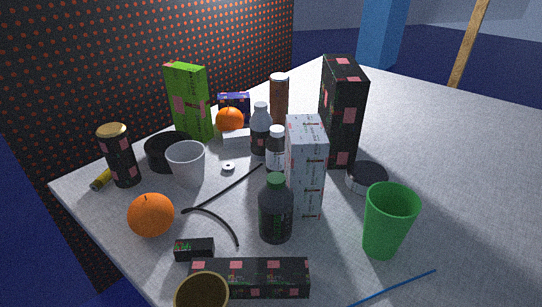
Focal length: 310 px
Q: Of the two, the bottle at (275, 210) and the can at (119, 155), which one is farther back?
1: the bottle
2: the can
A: 2: the can
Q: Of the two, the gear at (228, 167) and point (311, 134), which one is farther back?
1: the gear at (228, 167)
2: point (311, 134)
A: 1: the gear at (228, 167)
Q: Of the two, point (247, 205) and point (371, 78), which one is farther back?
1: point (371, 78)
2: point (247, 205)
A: 1: point (371, 78)
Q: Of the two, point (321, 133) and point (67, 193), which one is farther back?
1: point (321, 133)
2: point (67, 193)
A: 2: point (67, 193)
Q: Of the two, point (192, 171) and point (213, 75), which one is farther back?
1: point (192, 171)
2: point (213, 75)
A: 2: point (213, 75)
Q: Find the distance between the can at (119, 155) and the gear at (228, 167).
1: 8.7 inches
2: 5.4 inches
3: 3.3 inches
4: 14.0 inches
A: 1: 8.7 inches
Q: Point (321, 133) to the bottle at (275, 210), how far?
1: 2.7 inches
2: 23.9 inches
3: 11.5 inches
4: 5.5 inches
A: 4: 5.5 inches
